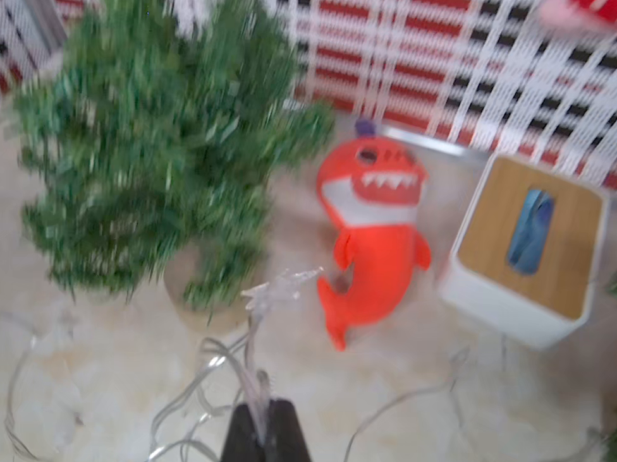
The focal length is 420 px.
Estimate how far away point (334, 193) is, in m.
0.456
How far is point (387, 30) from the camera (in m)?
0.565
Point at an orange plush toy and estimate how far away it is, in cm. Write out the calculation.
Position in the image: (371, 177)
Edges: (373, 137), (374, 321)
Span in the image = √((374 − 373)² + (321 − 137)²) = 184 px
True span ≈ 18.5 cm
Distance from the camera = focal length × true span ÷ span in the image = 420 × 18.5 ÷ 184 = 42.2 cm
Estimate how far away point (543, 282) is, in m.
0.407
